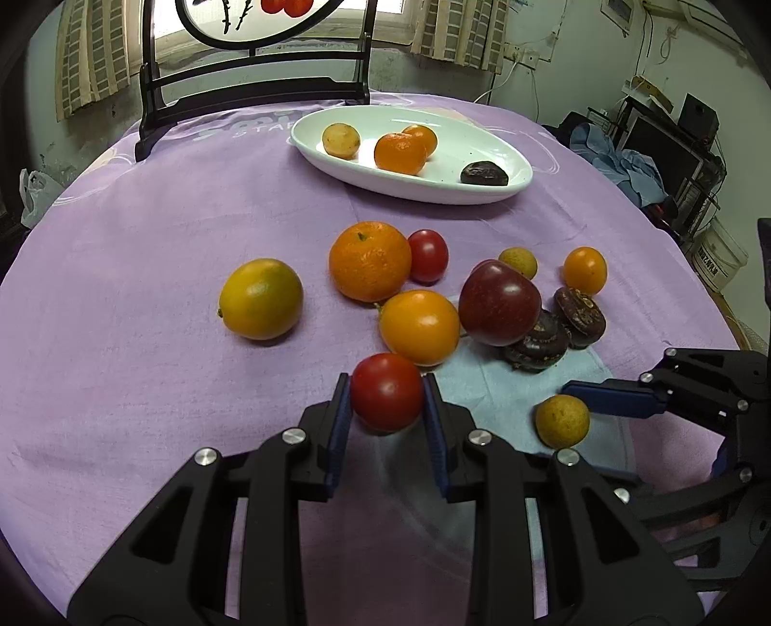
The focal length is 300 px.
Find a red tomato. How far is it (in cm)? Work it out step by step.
Location: (387, 391)
Edges: (351, 396), (422, 389)
Apparent size = √((422 - 351)² + (396 - 389)²) = 71 px
Physical size ≈ 2.6 cm
Depth = focal length · physical size / apparent size = 300 · 2.6 / 71 = 11.0 cm
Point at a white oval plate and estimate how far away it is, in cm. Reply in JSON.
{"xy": [499, 145], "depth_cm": 31.1}
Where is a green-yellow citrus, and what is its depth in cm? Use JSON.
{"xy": [260, 299], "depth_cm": 11.9}
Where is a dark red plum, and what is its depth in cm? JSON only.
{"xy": [499, 302], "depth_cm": 11.5}
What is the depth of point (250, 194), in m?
0.215
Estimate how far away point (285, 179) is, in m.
0.233
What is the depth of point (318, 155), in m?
0.201
